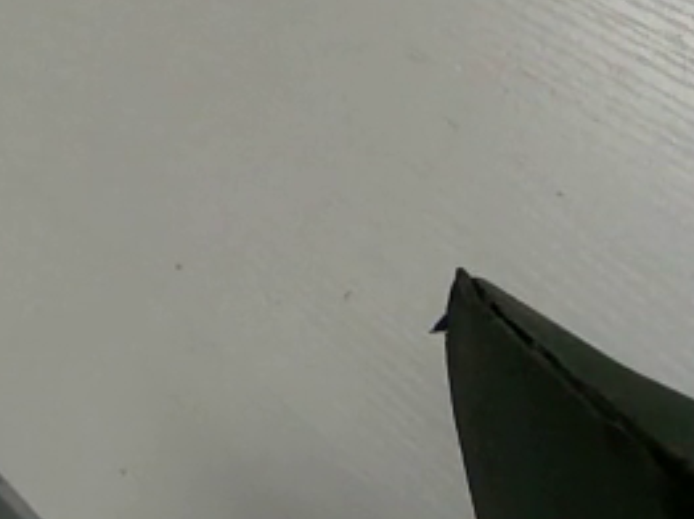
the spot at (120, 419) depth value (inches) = 14
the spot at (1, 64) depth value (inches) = 15
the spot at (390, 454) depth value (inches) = 13
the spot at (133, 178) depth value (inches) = 14
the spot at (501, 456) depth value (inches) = 5
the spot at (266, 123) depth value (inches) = 14
